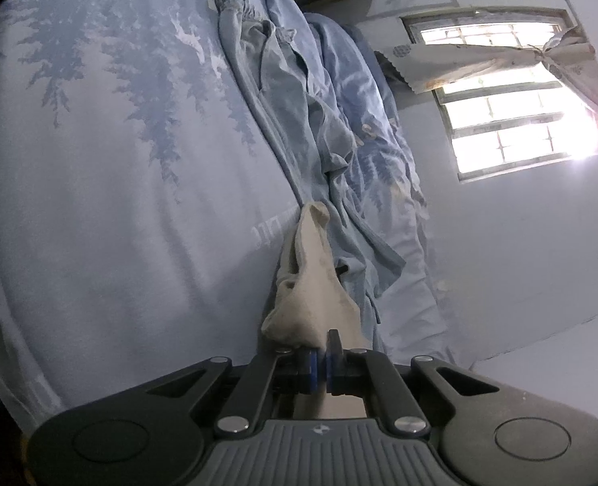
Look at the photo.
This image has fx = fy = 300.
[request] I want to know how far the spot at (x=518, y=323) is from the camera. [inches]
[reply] 56.0
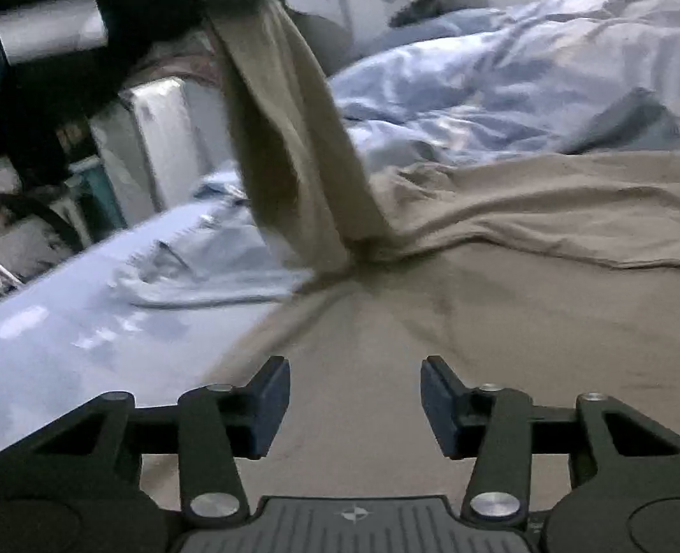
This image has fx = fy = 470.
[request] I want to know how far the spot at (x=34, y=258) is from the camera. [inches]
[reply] 53.9
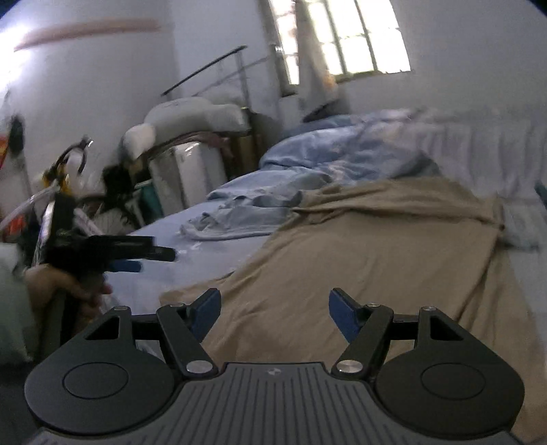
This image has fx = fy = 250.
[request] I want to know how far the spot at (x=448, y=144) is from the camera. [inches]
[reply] 28.7
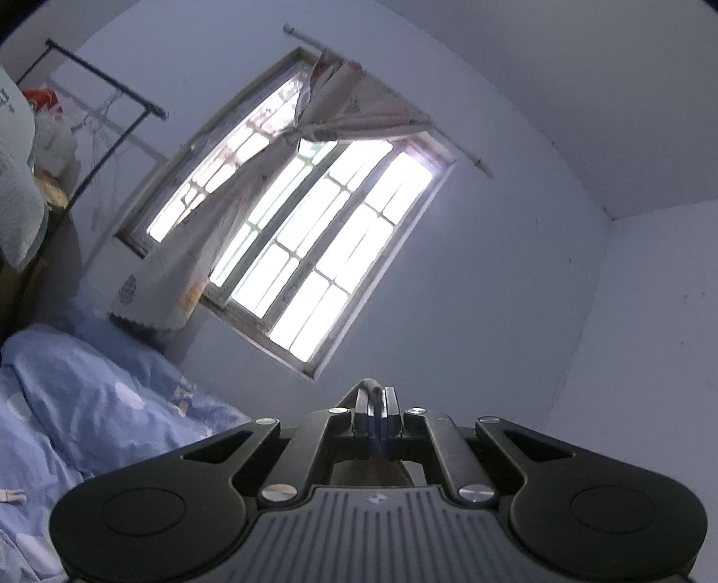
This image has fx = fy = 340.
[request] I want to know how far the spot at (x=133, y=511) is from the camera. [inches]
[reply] 1.7
